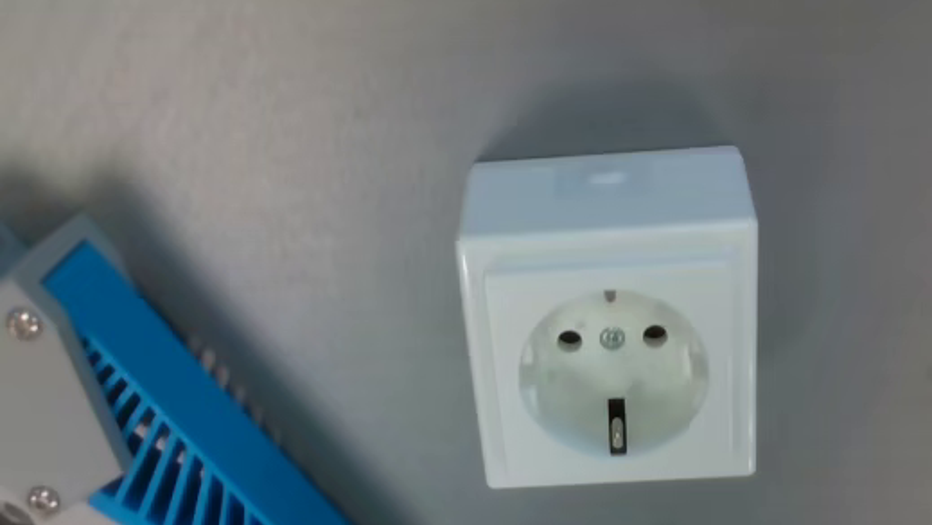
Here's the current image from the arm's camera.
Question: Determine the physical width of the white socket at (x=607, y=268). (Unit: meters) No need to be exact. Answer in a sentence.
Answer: To grasp the white socket at (x=607, y=268), the gripper must open about 0.06 m.

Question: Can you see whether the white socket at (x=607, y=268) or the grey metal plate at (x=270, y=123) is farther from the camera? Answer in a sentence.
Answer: Of the white socket at (x=607, y=268) and the grey metal plate at (x=270, y=123), the one sitting further away is the grey metal plate.

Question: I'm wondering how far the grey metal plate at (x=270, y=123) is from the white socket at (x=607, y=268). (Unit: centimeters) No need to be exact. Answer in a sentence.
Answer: The distance from the white socket at (x=607, y=268) to the grey metal plate at (x=270, y=123) is 9 cm.

